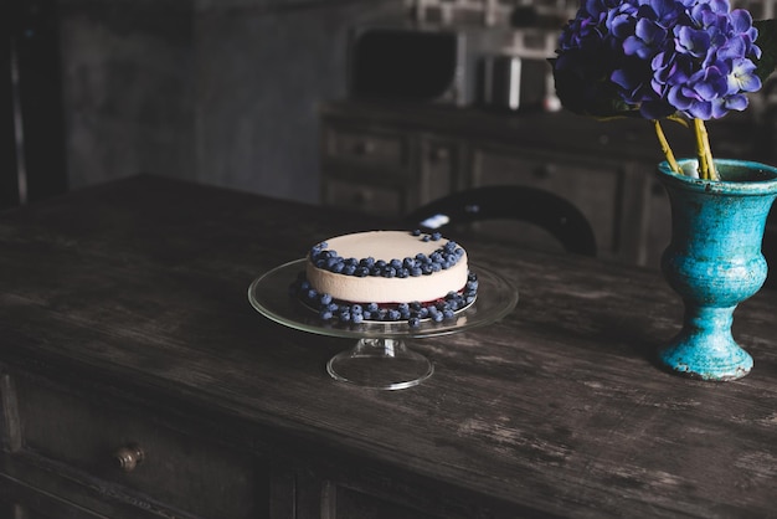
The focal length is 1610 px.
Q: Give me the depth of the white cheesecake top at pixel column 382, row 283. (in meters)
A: 2.009 m
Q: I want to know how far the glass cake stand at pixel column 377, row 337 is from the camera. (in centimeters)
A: 194.6 cm
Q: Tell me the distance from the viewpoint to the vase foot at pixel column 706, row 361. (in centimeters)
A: 204.5 cm
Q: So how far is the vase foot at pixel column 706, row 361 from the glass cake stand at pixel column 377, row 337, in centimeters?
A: 42.9 cm
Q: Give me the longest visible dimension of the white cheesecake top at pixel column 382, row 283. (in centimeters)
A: 20.3 cm
